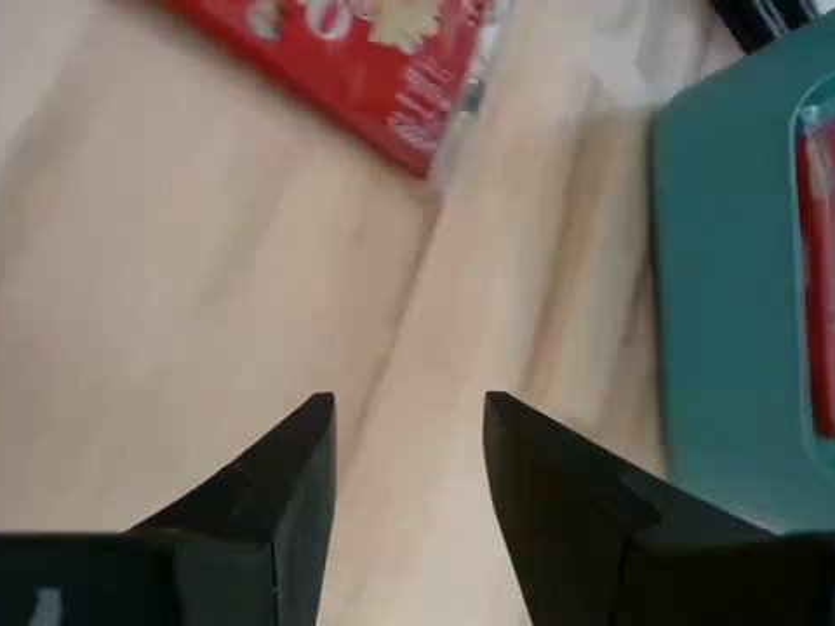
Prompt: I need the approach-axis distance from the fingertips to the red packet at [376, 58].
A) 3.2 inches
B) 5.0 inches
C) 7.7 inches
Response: B

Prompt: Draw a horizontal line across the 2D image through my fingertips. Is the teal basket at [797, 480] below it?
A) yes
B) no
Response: A

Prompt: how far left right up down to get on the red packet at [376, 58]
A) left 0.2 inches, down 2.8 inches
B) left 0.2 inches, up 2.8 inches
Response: B

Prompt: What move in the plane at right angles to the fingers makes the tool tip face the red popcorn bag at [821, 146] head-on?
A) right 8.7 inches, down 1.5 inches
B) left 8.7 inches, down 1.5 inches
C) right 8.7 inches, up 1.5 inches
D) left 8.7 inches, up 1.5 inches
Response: C

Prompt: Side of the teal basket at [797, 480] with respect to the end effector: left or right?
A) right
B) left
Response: A

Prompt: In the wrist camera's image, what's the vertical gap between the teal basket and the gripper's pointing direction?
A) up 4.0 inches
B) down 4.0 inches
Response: B

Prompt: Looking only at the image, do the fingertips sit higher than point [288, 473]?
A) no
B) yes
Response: B

